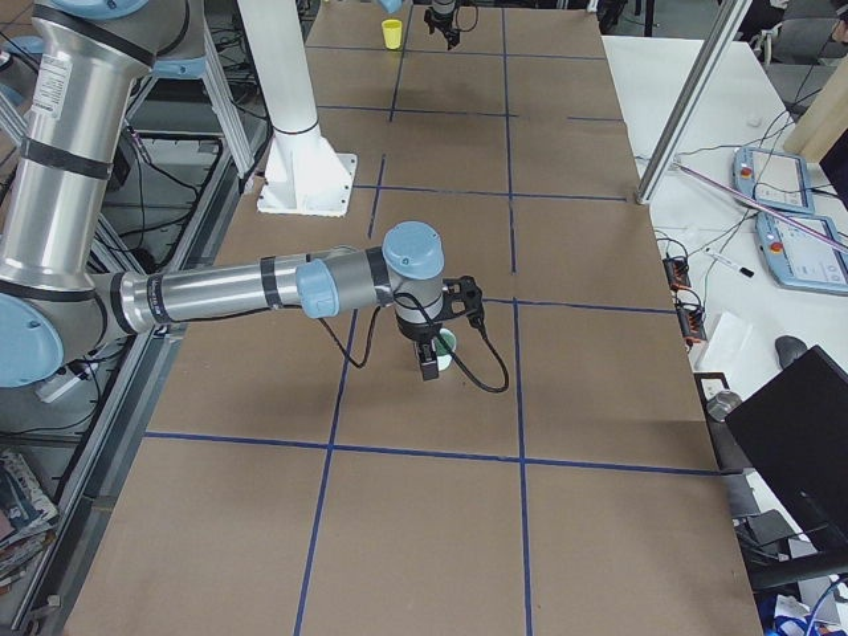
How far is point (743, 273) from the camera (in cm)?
142.7
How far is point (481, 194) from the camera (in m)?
1.463
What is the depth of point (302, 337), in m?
1.179
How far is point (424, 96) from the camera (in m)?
1.767
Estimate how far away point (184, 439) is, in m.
1.030
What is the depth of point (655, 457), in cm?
100.8
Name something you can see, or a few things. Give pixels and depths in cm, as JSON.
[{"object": "yellow plastic cup", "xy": [391, 27], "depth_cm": 190.0}, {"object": "aluminium frame post", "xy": [696, 98], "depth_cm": 115.2}, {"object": "steel tumbler cup", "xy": [721, 404], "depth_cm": 108.4}, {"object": "cardboard post", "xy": [823, 121], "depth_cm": 160.1}, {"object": "stack of books", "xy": [28, 517], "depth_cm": 151.1}, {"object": "dark computer mouse", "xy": [787, 347], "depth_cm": 125.0}]
